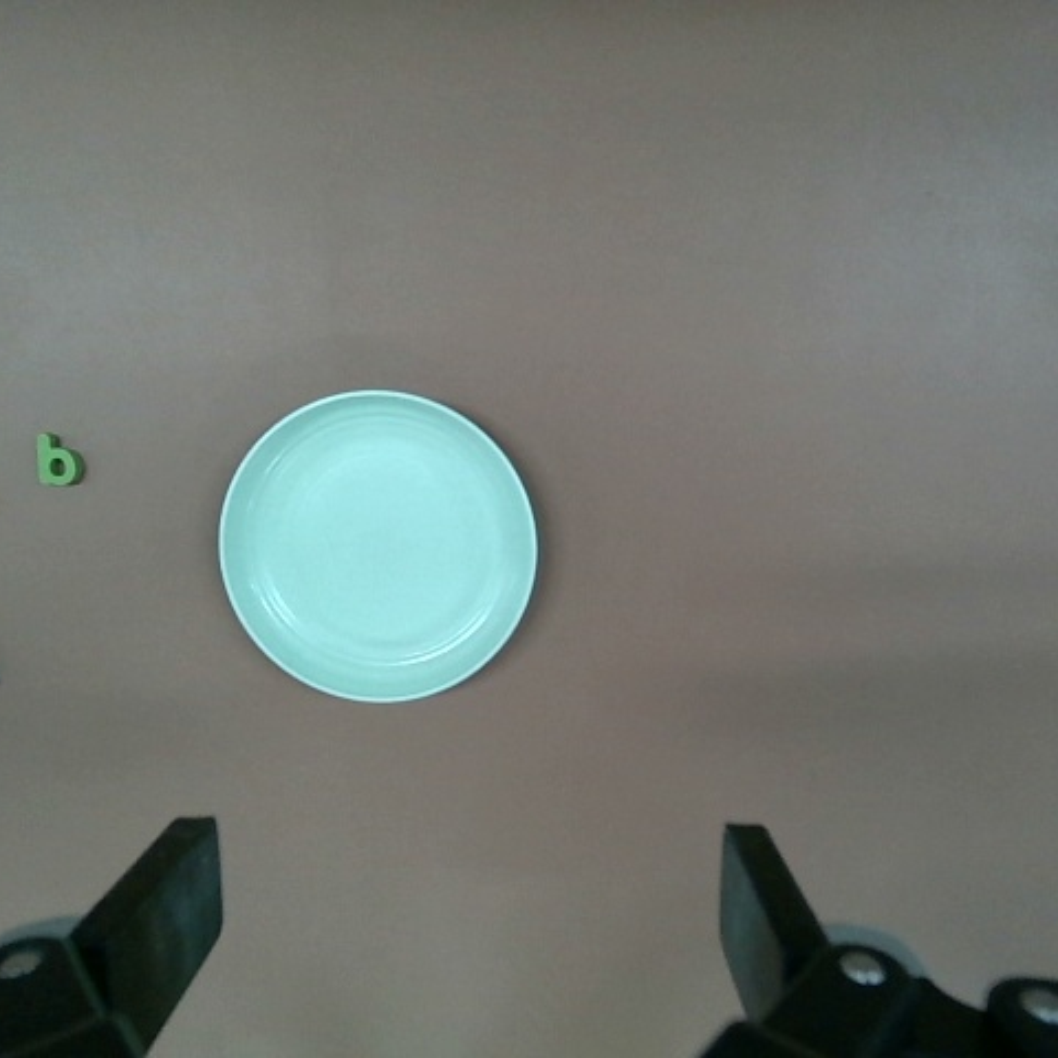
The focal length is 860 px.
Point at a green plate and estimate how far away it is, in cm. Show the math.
Location: (380, 547)
Endpoints: (219, 546), (538, 546)
Size in the image = 538 - 219 = 319 px
Physical size ≈ 20.0 cm
Distance from the camera = focal length × physical size / size in the image = 860 × 20.0 / 319 = 53.9 cm
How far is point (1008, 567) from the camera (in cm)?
56.3
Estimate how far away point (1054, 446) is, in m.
0.551
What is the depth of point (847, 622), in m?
0.569
